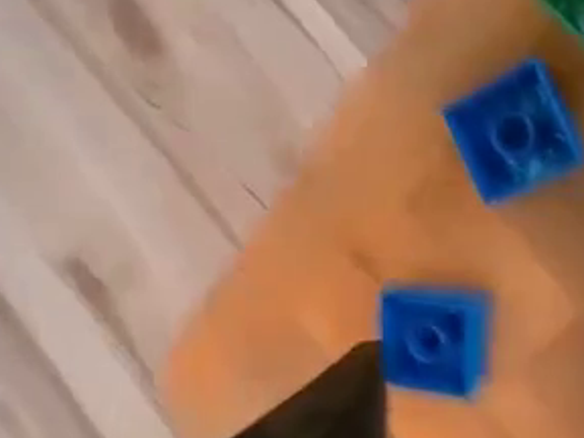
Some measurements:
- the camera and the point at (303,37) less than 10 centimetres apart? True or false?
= false
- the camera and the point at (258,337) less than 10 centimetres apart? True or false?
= false
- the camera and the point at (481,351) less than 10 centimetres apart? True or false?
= false
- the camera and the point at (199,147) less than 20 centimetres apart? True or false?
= false
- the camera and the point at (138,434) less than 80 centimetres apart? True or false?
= true
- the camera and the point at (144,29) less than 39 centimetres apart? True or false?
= true
